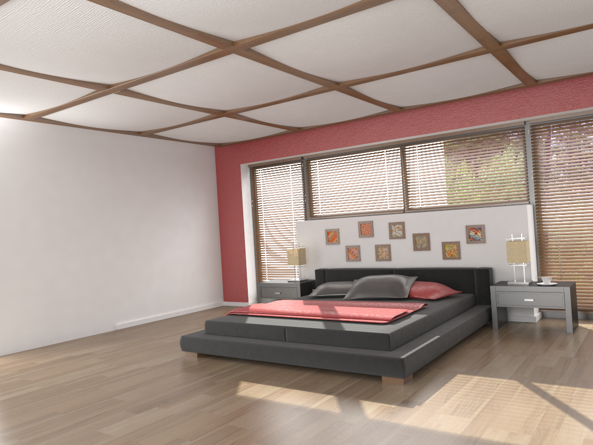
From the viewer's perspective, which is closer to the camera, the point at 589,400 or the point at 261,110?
the point at 589,400

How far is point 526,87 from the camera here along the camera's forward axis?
16.7 feet

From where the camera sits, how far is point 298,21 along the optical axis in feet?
10.3

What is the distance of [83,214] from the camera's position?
6.01 metres

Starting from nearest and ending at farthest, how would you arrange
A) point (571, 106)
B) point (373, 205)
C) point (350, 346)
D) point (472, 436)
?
point (472, 436) → point (350, 346) → point (571, 106) → point (373, 205)

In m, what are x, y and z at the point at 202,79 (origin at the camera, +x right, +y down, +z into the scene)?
(-0.76, -1.15, 4.14)

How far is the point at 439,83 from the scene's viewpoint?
4623 mm

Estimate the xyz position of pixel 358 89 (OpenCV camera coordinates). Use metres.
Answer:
(0.59, -1.26, 4.86)

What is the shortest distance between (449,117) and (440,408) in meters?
3.70

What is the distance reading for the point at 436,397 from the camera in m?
3.19

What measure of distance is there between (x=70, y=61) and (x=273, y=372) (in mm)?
2672

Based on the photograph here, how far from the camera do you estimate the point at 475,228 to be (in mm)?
5545

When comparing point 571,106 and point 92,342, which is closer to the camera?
point 571,106

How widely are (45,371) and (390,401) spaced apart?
9.94 ft

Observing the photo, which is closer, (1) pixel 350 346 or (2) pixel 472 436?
(2) pixel 472 436

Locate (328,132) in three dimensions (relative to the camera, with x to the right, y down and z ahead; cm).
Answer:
(42, -117, 670)

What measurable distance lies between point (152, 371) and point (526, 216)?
12.8ft

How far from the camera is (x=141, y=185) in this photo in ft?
22.0

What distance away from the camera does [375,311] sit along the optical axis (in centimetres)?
434

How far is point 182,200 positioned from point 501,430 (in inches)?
218

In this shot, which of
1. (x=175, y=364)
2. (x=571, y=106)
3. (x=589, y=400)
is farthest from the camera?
(x=571, y=106)

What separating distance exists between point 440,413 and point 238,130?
14.0 feet

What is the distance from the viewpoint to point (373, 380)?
3.61 meters
